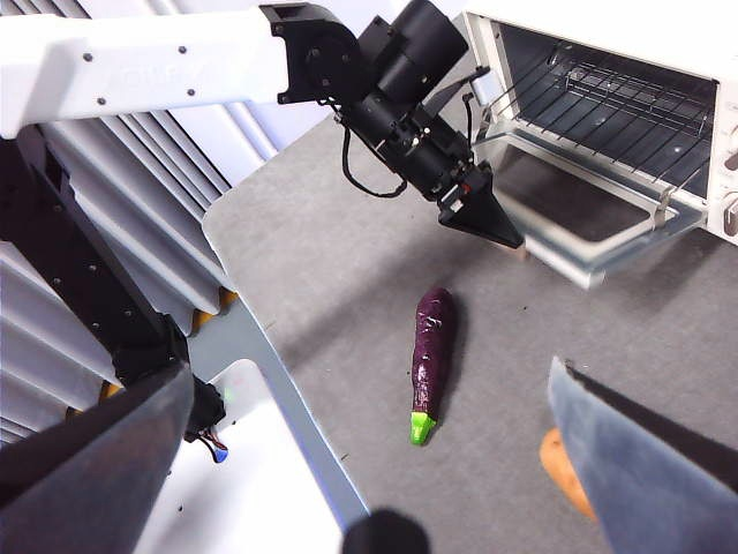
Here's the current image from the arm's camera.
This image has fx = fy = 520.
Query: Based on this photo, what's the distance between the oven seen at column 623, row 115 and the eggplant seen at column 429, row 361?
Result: About 0.376 metres apart.
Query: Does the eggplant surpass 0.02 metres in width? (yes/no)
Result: yes
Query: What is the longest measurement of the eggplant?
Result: 0.161 metres or so.
